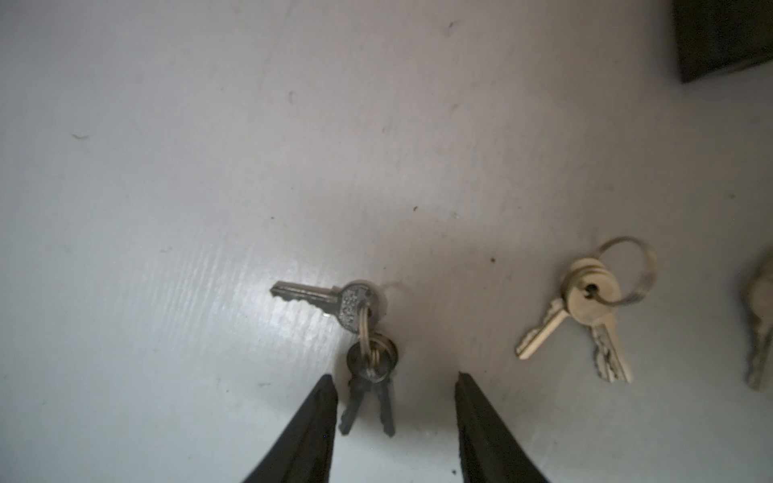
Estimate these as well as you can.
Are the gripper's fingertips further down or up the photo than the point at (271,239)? Down.
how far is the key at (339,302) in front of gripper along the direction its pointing 0.6 inches.
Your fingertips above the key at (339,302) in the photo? No.
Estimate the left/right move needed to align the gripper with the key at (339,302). Left by 0.7 inches.
